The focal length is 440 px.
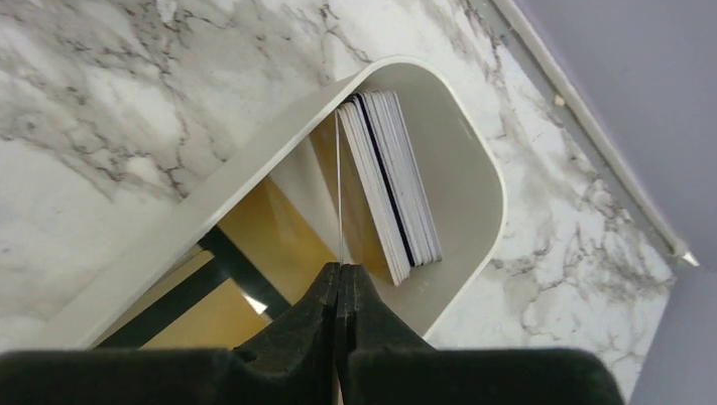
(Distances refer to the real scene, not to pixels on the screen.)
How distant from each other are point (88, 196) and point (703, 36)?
347 millimetres

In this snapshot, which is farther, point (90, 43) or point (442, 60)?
point (442, 60)

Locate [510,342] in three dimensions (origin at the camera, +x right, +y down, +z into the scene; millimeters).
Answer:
(117, 107, 330)

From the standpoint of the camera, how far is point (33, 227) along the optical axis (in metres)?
0.178

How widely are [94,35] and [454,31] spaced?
206 mm

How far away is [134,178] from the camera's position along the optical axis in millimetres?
196

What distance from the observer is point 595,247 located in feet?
1.252

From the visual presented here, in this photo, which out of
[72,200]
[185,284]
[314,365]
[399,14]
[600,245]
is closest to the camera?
[314,365]

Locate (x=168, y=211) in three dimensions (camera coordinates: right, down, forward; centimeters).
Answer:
(-8.8, 0.4, 20.4)

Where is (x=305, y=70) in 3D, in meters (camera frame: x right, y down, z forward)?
(-0.028, -0.070, 0.235)

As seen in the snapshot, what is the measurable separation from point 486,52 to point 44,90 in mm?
255

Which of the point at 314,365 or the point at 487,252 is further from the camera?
the point at 487,252

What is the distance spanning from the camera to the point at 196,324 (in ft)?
0.680

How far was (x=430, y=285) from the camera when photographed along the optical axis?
0.204m

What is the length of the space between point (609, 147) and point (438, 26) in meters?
0.211

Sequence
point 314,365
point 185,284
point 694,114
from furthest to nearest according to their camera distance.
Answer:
point 694,114, point 185,284, point 314,365

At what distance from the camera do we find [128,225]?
0.195 m

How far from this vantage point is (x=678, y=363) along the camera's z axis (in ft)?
1.447

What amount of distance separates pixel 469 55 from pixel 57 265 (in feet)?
0.858

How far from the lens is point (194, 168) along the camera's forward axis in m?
0.209

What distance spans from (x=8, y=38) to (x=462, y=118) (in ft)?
0.604

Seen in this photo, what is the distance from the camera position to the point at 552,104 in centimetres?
34.3
